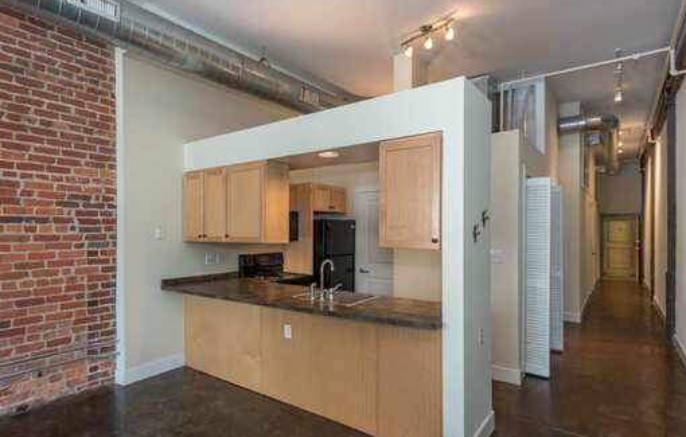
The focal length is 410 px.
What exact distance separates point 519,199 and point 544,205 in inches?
16.6

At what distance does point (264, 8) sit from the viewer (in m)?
3.46

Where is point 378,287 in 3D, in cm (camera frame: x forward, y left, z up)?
(550, -47, -93)

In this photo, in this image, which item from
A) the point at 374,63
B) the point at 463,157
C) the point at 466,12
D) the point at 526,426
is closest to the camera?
the point at 463,157

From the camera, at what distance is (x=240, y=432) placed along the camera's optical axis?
288 cm

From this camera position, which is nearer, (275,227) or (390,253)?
(275,227)

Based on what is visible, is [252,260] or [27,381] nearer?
[27,381]

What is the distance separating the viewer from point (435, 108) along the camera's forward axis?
8.65ft

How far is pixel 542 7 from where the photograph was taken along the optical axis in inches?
140

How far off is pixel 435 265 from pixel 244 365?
78.4 inches

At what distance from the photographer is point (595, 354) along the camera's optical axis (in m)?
4.90

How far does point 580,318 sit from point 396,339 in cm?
525

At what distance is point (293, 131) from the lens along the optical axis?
11.1 ft

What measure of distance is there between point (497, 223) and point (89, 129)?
3906mm

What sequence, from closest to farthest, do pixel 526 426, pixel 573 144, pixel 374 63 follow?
pixel 526 426 < pixel 374 63 < pixel 573 144

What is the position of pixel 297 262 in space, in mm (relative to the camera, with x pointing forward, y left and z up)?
(5299, 604, -585)

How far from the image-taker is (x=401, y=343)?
274 cm

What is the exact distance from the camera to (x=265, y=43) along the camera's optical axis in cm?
412

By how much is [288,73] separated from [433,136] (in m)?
2.80

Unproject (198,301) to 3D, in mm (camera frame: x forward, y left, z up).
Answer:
(4056, 1485, -853)

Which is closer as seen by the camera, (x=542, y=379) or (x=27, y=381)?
(x=27, y=381)

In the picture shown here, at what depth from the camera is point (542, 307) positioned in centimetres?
419

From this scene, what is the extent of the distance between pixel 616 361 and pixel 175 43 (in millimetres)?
5514
